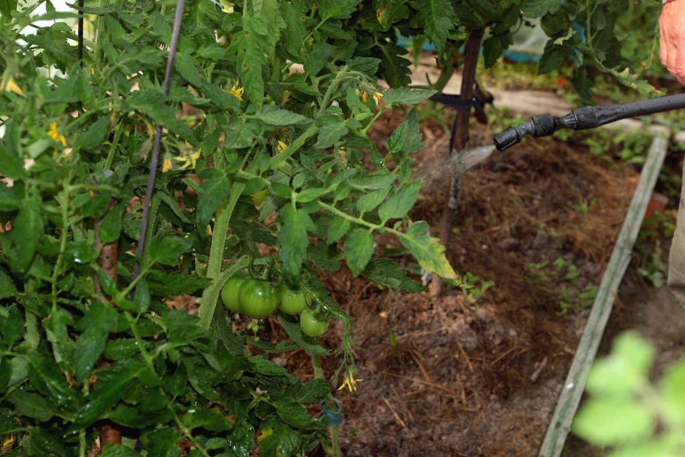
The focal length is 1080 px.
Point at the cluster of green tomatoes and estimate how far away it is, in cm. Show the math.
Pixel: (270, 301)
Edges: (224, 285), (326, 321)
Size in pixels = √((326 - 224)² + (321 - 285)²) = 108 px
True size ≈ 13.6 cm
Distance from the camera = focal length × true size / size in pixels = 1080 × 13.6 / 108 = 136.0 cm
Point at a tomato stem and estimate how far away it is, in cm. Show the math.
Pixel: (217, 255)
Edges: (202, 326), (233, 184)
Size in pixels = √((233 - 202)² + (326 - 184)²) = 145 px
True size ≈ 18.5 cm
Distance from the camera = focal length × true size / size in pixels = 1080 × 18.5 / 145 = 137.8 cm
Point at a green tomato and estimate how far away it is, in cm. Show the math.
Pixel: (259, 298)
Edges: (238, 292), (278, 304)
Size in pixels = √((278 - 238)² + (304 - 292)²) = 42 px
True size ≈ 5.2 cm
Distance from the camera = focal length × true size / size in pixels = 1080 × 5.2 / 42 = 133.7 cm
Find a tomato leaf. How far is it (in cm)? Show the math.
Pixel: (92, 337)
Edges: (77, 381), (105, 305)
Size in pixels = √((105 - 77)² + (381 - 305)²) = 81 px
True size ≈ 8.6 cm
Distance from the camera = focal length × true size / size in pixels = 1080 × 8.6 / 81 = 114.7 cm
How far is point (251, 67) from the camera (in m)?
1.250
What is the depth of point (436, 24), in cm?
161.0
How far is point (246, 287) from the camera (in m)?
1.335
